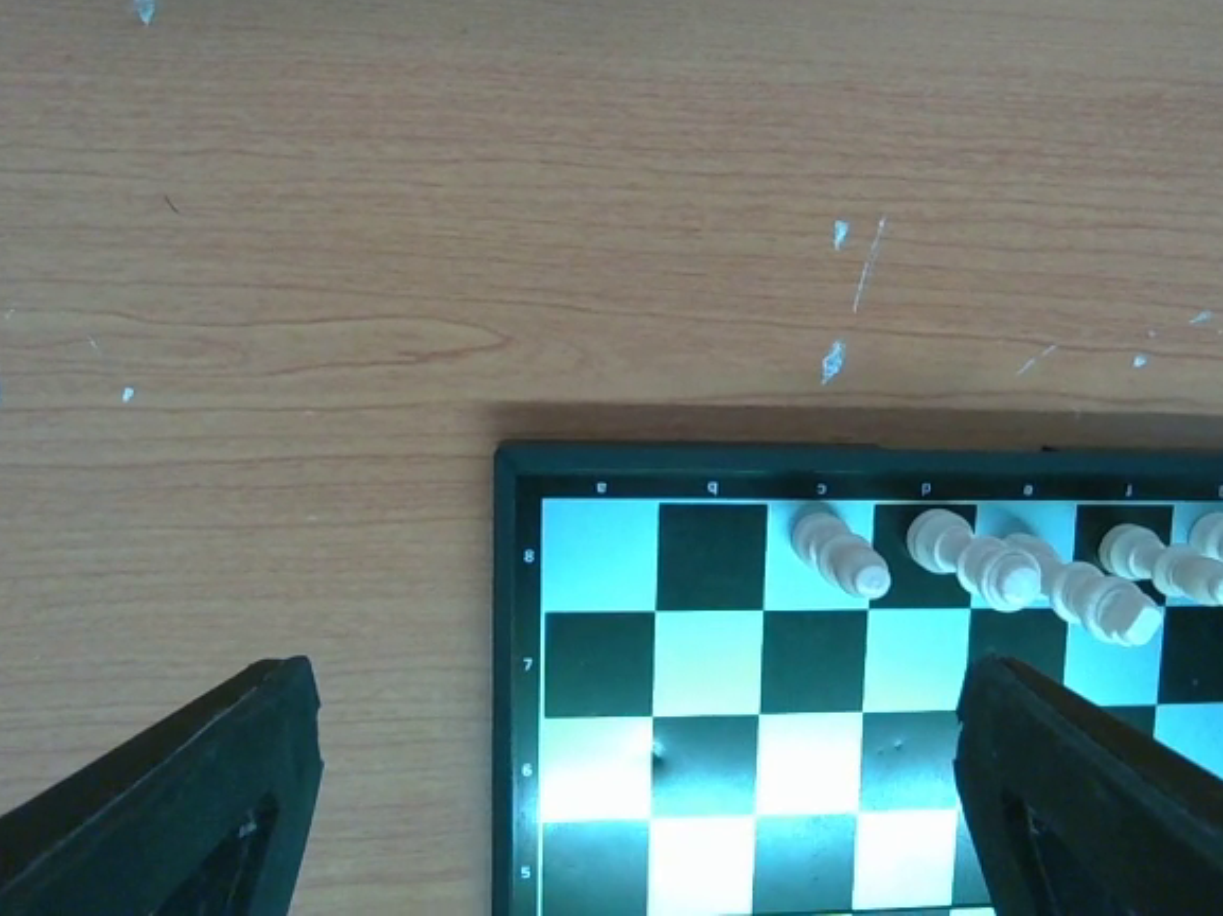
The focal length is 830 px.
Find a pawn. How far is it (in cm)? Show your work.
Location: (993, 567)
Endpoints: (962, 582), (988, 536)
Apparent span = sqrt((988 - 962)^2 + (582 - 536)^2) = 53 px
Actual span: about 1.3 cm
Depth = focal length * actual span / apparent span = 830 * 1.3 / 53 = 20.4 cm
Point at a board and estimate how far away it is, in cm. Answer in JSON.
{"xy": [723, 730], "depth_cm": 24.3}
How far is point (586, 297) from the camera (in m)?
0.245
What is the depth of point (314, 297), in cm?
23.7
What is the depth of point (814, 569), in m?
0.235
